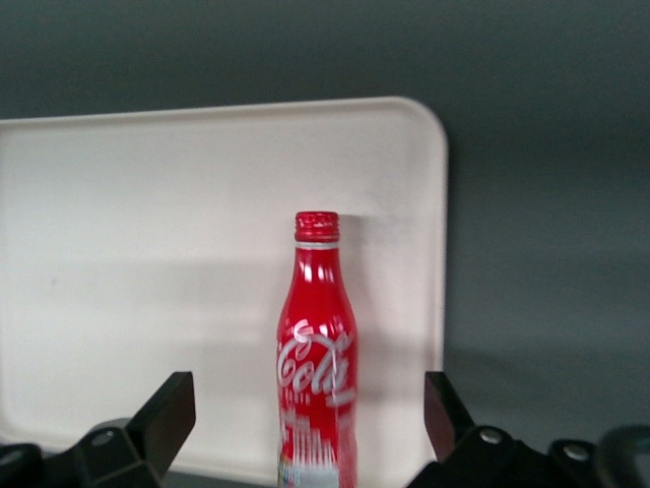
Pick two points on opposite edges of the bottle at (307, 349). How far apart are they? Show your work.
Real size ≈ 5.2 cm
Edge pixels: (277, 349), (358, 349)
Size in pixels = 358 - 277 = 81 px
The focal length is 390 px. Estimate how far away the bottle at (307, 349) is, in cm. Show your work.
Depth = focal length × real size / size in pixels = 390 × 5.2 / 81 = 25.0 cm
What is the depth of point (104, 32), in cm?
31.8
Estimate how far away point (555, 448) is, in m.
0.093
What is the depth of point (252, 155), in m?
0.300
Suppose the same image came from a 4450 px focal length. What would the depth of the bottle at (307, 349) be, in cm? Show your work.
Depth = focal length × real size / size in pixels = 4450 × 5.2 / 81 = 285.7 cm
